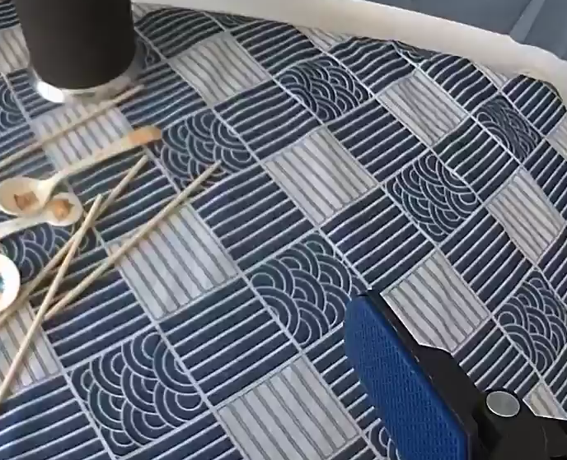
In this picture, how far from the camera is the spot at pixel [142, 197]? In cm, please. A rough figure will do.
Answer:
Close to 39 centimetres.
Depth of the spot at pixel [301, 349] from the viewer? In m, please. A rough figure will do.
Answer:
It's roughly 0.36 metres from the lens.
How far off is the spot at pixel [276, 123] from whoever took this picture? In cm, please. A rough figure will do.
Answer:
Estimated at 45 centimetres.
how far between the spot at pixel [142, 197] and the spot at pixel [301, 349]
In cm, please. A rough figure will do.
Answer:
About 17 centimetres, straight-line.
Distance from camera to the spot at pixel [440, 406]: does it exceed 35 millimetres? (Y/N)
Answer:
Y
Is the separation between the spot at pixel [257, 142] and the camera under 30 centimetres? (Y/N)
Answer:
N
